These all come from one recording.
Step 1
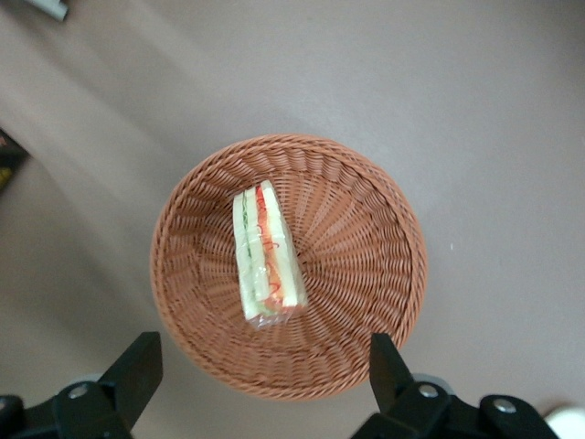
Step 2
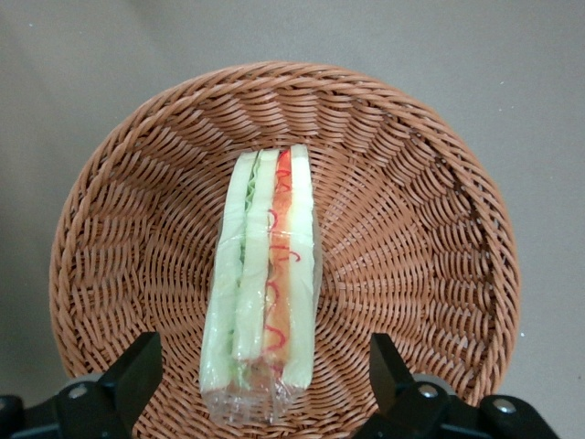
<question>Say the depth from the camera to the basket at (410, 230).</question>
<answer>255 millimetres</answer>
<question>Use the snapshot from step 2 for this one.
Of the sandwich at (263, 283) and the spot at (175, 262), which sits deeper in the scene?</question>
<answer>the spot at (175, 262)</answer>
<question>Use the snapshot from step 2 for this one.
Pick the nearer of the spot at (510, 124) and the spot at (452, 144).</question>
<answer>the spot at (452, 144)</answer>
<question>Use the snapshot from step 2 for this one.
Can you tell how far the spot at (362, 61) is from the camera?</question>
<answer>255 millimetres</answer>
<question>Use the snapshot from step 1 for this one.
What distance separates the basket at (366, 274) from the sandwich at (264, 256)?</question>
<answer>142 millimetres</answer>
